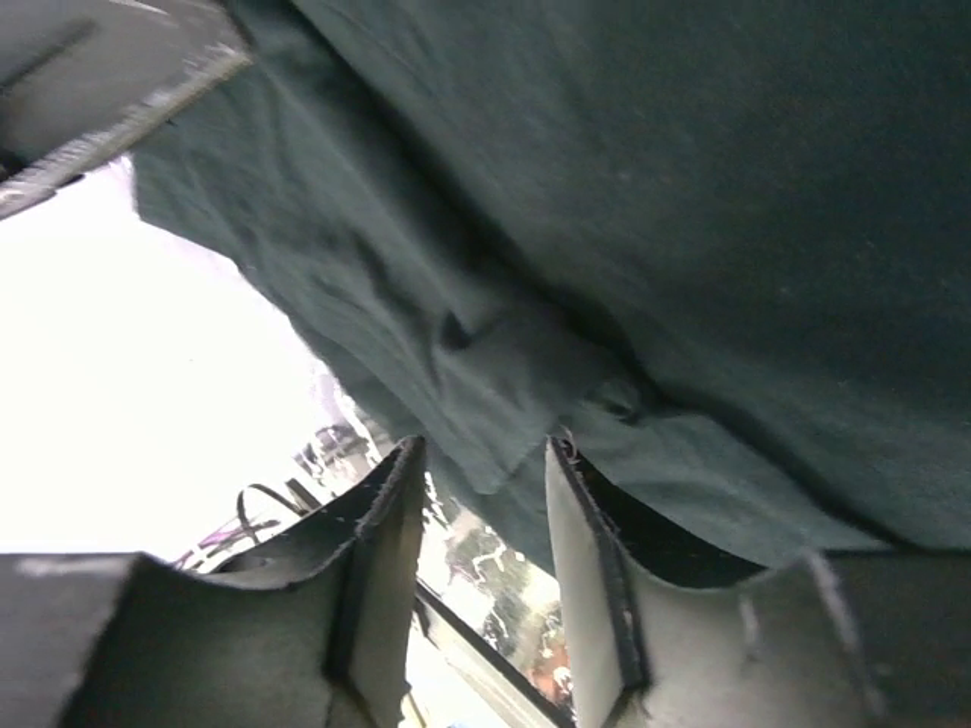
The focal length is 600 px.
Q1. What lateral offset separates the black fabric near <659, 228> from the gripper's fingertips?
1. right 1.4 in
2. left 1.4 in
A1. 1. right 1.4 in

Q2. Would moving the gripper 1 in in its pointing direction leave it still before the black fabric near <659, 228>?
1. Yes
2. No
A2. 2. No

